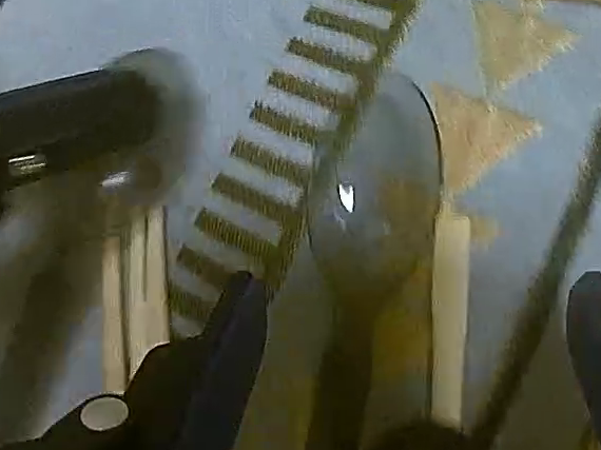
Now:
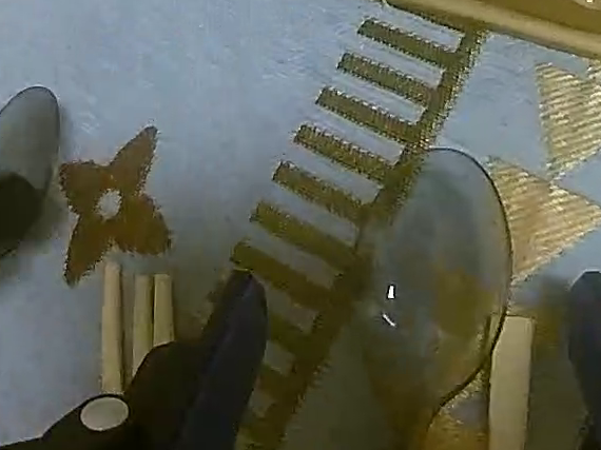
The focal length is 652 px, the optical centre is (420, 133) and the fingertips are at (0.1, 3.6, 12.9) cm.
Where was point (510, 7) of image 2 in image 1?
out of view
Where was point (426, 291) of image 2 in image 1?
[373, 197]
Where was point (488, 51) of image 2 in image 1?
out of view
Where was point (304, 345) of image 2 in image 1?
[273, 256]
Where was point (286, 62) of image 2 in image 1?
[260, 20]
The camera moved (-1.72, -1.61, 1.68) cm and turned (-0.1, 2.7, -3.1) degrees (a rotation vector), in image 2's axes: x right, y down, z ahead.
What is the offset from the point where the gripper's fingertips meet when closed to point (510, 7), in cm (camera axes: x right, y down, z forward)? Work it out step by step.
Match in image 1: out of view, so can't triangulate
Estimated depth: about 13.0 cm
Right of the camera = (x - centre x) * depth / focal length = (510 - 420) * 13.0 / 652 = 1.8 cm
Down from the camera = (y - centre y) * depth / focal length = (7 - 133) * 13.0 / 652 = -2.5 cm
From the fingertips = (right, down, depth) - fingertips = (1.8, -2.5, 13.0) - (0.1, 3.6, 12.9) = (1.7, -6.1, 0.1) cm
Would the fingertips close on that exact spot? no
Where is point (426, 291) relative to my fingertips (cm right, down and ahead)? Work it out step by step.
Match in image 1: (373, 197)
Lens distortion: small
With the camera's turn undone = (373, 197) rotated by (0.1, -2.7, 3.1) degrees = (339, 193)
Disparity in y = 193 - 291 = -98 px
Pixels from centre = 193 - 133 = 60 px
Depth = (focal length * move down - pixels from centre * move ahead) / disparity = (652 * (-1.61) - 60 * 1.68) / (-98) = (-1049.72 - 100.8) / (-98) = -1150.52 / (-98) = 11.7 cm
Right of the camera = (x - centre x) * depth / focal length = (426 - 420) * 11.7 / 652 = 0.1 cm
Down from the camera = (y - centre y) * depth / focal length = (291 - 133) * 11.7 / 652 = 2.8 cm
From the fingertips = (right, down, depth) - fingertips = (0.1, 2.8, 11.7) - (0.1, 3.6, 12.9) = (0.0, -0.8, -1.2) cm
Would the fingertips close on that exact spot? maybe
